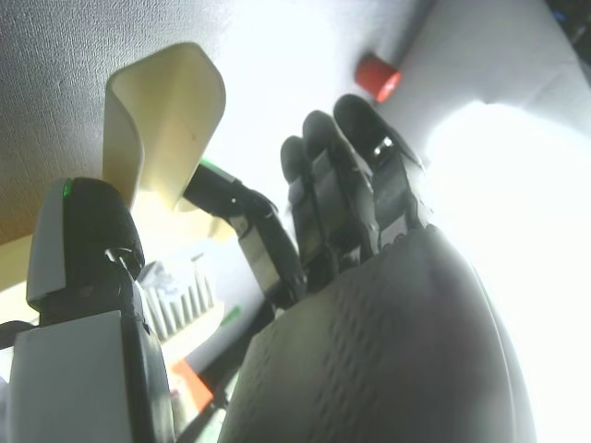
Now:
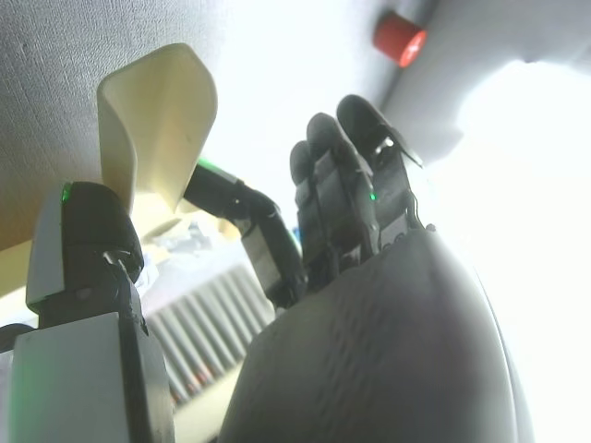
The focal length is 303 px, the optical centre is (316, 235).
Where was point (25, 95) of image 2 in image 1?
[36, 91]
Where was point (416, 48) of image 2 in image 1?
[391, 86]
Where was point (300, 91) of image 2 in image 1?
[287, 114]
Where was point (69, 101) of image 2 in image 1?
[76, 101]
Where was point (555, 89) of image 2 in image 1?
[510, 129]
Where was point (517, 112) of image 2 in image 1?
[478, 147]
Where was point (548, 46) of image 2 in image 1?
[504, 92]
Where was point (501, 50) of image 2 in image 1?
[465, 92]
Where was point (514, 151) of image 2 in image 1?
[475, 182]
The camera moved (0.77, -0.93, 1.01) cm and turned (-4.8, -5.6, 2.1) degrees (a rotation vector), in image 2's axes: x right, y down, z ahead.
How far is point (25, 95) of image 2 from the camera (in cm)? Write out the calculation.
In image 1: (36, 91)
Lens distortion: too large to triangulate
Estimated depth ≈ 10.2 cm
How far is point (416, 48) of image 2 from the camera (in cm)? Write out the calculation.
In image 1: (391, 86)
Lens distortion: small
Without the rotation = (391, 86) rotated by (4.8, 5.6, -2.1) degrees = (421, 44)
Disparity in x = 421 - 416 = 5 px, too small to triangulate
Estimated depth ≈ 24.1 cm
